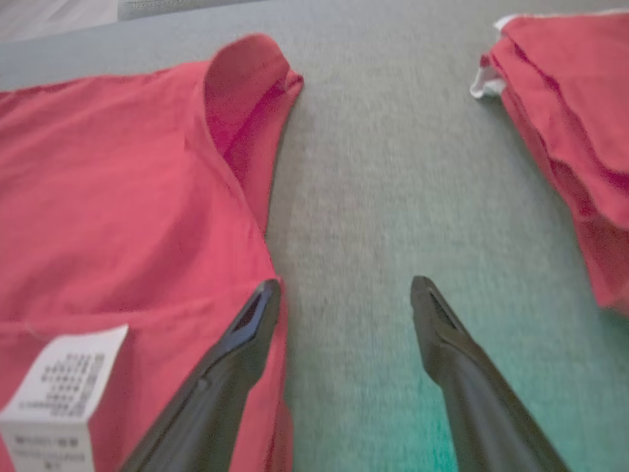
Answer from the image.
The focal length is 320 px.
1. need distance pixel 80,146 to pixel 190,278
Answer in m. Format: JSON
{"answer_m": 0.110}
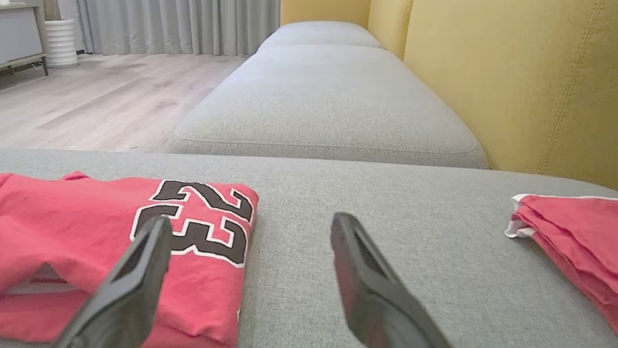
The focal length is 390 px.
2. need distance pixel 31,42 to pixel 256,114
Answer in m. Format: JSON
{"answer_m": 2.707}
